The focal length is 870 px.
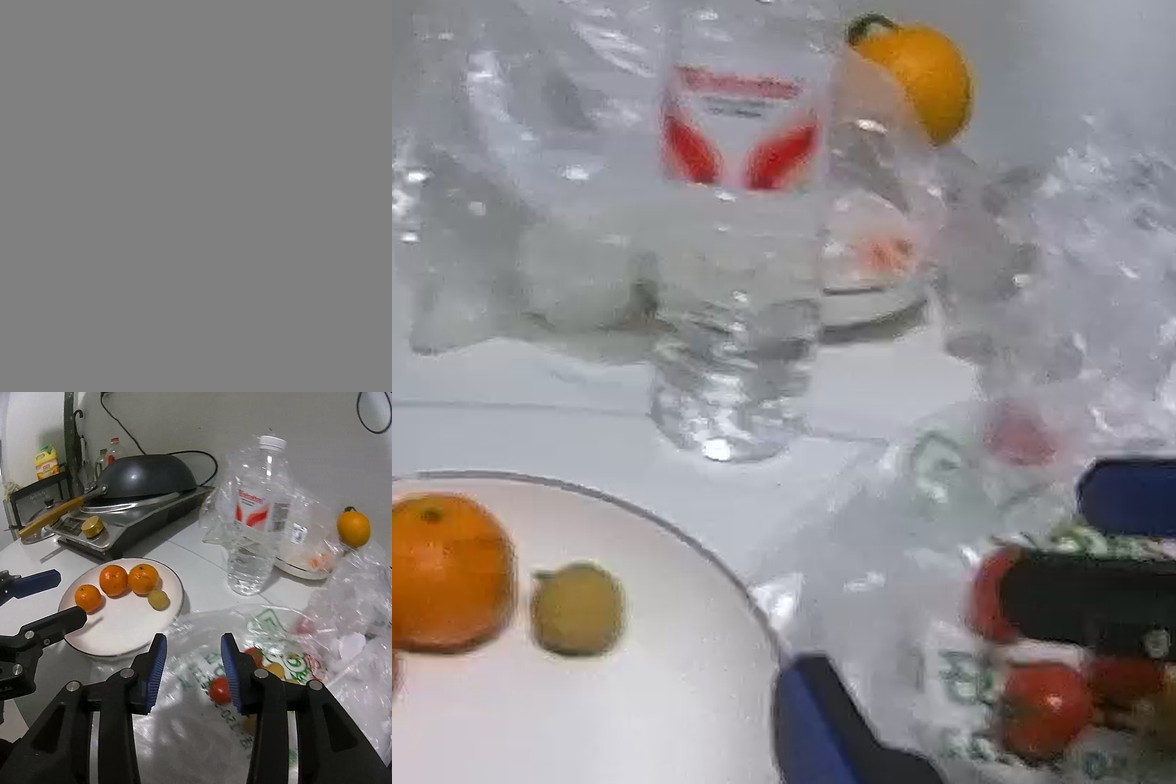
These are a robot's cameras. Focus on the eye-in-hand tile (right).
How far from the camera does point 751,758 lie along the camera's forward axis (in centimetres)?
19.1

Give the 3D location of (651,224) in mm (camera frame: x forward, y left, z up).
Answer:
(355, 54, 70)

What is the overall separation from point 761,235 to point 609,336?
14.8 centimetres

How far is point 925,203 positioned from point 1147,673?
27.1 centimetres

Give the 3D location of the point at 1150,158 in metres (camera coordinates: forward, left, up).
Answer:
(0.332, -0.159, 0.097)

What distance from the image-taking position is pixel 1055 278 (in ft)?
1.091

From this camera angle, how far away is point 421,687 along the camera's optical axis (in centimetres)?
21.0

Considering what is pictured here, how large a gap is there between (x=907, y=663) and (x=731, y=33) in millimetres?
206

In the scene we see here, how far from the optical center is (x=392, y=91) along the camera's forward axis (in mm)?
540

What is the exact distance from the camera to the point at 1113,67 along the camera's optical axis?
29.06 inches

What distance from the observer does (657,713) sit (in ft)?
0.713

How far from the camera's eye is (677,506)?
1.026ft

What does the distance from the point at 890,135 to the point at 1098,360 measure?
17.0 cm

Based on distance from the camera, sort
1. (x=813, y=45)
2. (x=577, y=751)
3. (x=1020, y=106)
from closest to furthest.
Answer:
(x=577, y=751) < (x=813, y=45) < (x=1020, y=106)

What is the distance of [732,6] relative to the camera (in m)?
0.267

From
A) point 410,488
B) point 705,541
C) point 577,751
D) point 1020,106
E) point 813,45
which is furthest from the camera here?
point 1020,106

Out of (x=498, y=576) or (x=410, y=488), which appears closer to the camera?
(x=498, y=576)

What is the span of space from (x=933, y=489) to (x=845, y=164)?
0.672 ft

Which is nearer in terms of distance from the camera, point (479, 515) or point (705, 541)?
point (479, 515)

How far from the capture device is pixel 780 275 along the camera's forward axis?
310 millimetres

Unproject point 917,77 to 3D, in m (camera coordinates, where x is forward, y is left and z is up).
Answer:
(0.556, -0.099, 0.210)

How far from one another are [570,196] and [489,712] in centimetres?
21.2

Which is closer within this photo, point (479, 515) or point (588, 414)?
point (479, 515)
